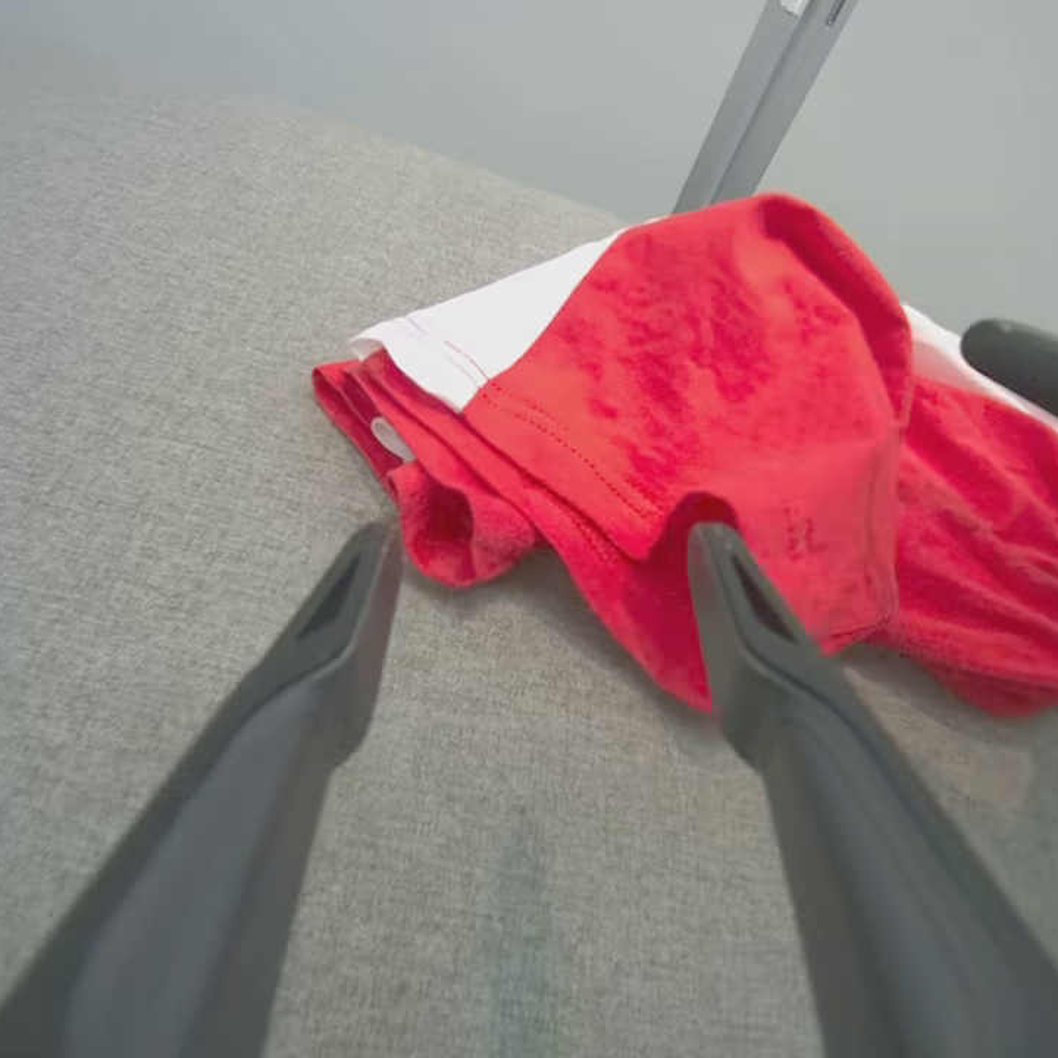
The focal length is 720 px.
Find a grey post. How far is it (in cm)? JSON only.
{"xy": [807, 38], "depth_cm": 61.9}
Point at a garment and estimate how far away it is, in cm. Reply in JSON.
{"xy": [689, 376], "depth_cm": 18.8}
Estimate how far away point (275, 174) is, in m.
0.300
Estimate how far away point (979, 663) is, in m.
0.185
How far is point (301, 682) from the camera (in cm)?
7.4
